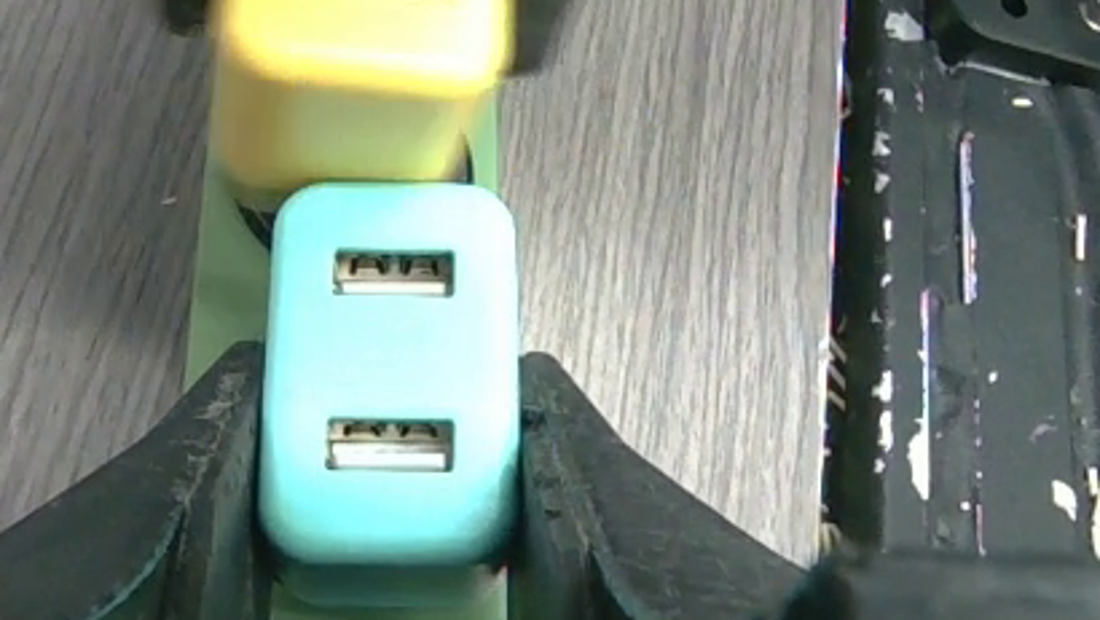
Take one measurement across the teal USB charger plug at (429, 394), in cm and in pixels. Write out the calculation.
True span ≈ 2.5 cm
Endpoints: (264, 394), (519, 394)
Span in the image = 519 - 264 = 255 px
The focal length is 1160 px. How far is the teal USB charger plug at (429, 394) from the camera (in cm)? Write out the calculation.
Distance = focal length · true span / span in the image = 1160 · 2.5 / 255 = 11.4 cm
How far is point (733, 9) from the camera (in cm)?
24.3
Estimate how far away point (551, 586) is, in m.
0.087
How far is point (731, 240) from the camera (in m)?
0.220
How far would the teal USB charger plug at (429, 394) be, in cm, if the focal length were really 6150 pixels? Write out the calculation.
Distance = focal length · true span / span in the image = 6150 · 2.5 / 255 = 60.3 cm
